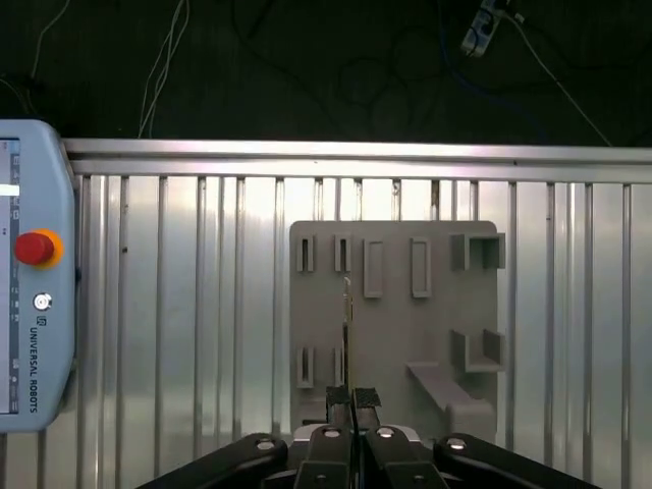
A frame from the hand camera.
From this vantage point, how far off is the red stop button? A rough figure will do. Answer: Roughly 357 mm.
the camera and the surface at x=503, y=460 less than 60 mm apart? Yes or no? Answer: No
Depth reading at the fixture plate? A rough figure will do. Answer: Somewhere near 402 mm.
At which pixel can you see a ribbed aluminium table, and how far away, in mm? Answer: x=183, y=306, 409 mm
